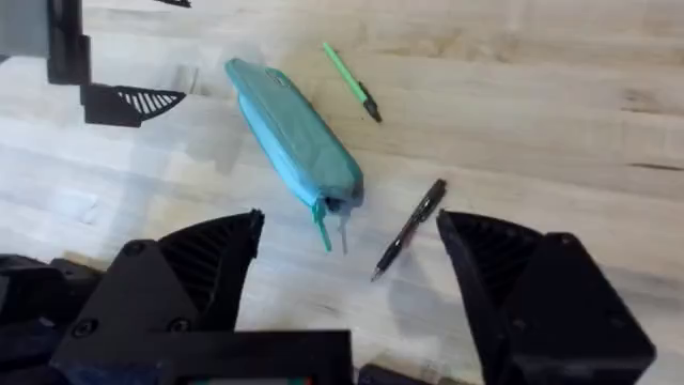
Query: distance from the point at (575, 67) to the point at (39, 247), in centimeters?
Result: roughly 81 centimeters
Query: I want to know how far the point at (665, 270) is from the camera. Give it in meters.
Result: 0.38 meters.
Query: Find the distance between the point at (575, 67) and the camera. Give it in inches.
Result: The camera is 18 inches from the point at (575, 67).
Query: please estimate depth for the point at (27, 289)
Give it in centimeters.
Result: It's roughly 45 centimeters from the lens.
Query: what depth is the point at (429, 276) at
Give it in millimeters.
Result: Roughly 445 millimeters.
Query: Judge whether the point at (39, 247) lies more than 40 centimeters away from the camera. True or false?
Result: true
